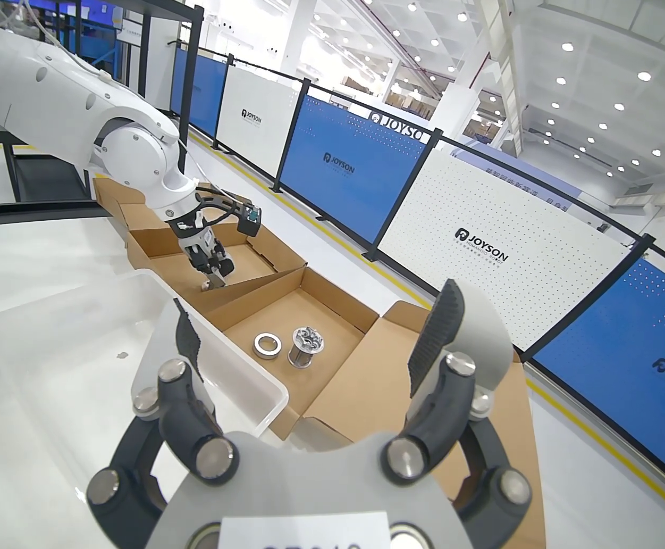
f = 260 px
As far as I can tell, the spot at x=345, y=134 is 207 centimetres from the camera.
When the spot at x=552, y=469 and the spot at x=95, y=325 are compared by camera distance, the farther is the spot at x=552, y=469.
The 3D distance between the spot at x=243, y=23 and the spot at x=220, y=28 comes to 41 centimetres.
Measured from the camera, the spot at x=211, y=11 is 373 centimetres away.
Comparing the spot at x=220, y=28 and the spot at x=559, y=249, the more distant object is the spot at x=220, y=28.
The spot at x=243, y=23 lies at roughly 403 centimetres from the camera.
